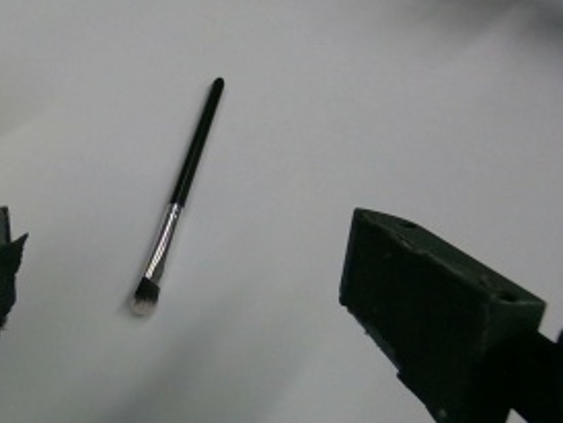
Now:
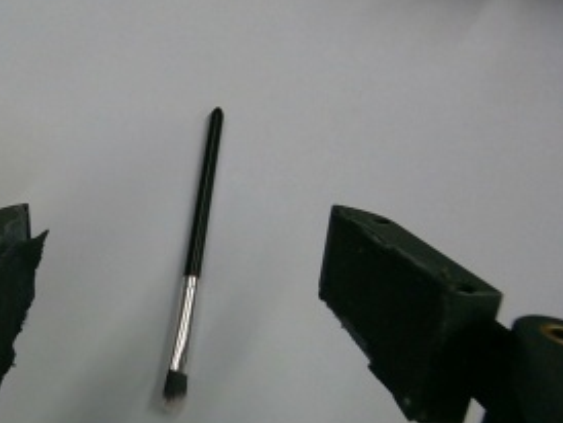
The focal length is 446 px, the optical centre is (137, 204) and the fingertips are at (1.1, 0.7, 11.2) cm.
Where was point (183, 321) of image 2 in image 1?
[163, 238]
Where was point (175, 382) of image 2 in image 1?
[147, 289]
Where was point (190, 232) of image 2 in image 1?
[179, 176]
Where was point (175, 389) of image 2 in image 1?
[146, 294]
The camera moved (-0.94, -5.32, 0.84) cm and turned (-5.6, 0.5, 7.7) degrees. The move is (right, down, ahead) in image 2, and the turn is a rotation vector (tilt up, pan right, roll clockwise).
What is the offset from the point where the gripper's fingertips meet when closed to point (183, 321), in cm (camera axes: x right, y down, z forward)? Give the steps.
Same point in image 1: (163, 238)
Lens distortion: small
Corrected for the turn = (163, 238) rotated by (5.6, -0.5, -7.7) degrees = (160, 191)
Disparity in y = 191 − 321 = -130 px
Pixels from centre = 191 − 204 = -13 px
Depth = (focal length × move down − pixels from centre × move ahead) ÷ disparity = (446 × (-5.32) − (-13) × 0.84) ÷ (-130) = (-2372.72 − (-10.92)) ÷ (-130) = -2361.8 ÷ (-130) = 18.2 cm
Right of the camera = (x − centre x) × depth ÷ focal length = (183 − 137) × 18.2 ÷ 446 = 1.9 cm
Down from the camera = (y − centre y) × depth ÷ focal length = (321 − 204) × 18.2 ÷ 446 = 4.8 cm
From the fingertips = (right, down, depth) − fingertips = (1.9, 4.8, 18.2) − (1.1, 0.7, 11.2) = (0.8, 4.1, 7.0) cm
If I closed now, would that point be between the fingertips? no
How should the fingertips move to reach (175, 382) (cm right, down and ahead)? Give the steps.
Same point in image 1: (147, 289)
Lens distortion: small
Corrected for the turn = (147, 289) rotated by (5.6, -0.5, -7.7) degrees = (151, 243)
Disparity in y = 243 − 382 = -139 px
Pixels from centre = 243 − 204 = 39 px
Depth = (focal length × move down − pixels from centre × move ahead) ÷ disparity = (446 × (-5.32) − 39 × 0.84) ÷ (-139) = (-2372.72 − 32.76) ÷ (-139) = -2405.48 ÷ (-139) = 17.3 cm
Right of the camera = (x − centre x) × depth ÷ focal length = (175 − 137) × 17.3 ÷ 446 = 1.5 cm
Down from the camera = (y − centre y) × depth ÷ focal length = (382 − 204) × 17.3 ÷ 446 = 6.9 cm
From the fingertips = (right, down, depth) − fingertips = (1.5, 6.9, 17.3) − (1.1, 0.7, 11.2) = (0.4, 6.2, 6.1) cm
If I closed now, would that point be between the fingertips? no
